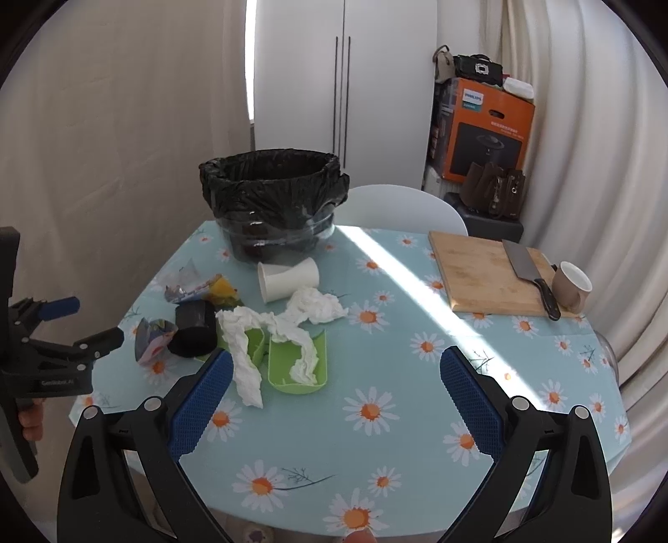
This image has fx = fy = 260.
### If I'm looking through this camera, how far away is the orange box at pixel x=484, y=134? Use centimeters. Roughly is fine. Number only.
90

### Who is nearer to the camera, the black bag at pixel x=274, y=183 or the white chair at pixel x=401, y=206?
black bag

### Judge whether the colourful snack wrapper at pixel x=152, y=339 lies more than 50cm away from the camera. True or false?
false

### Does the wooden cutting board at pixel x=488, y=272 or the black wrapper roll at pixel x=193, y=327 sit farther from the camera?
wooden cutting board

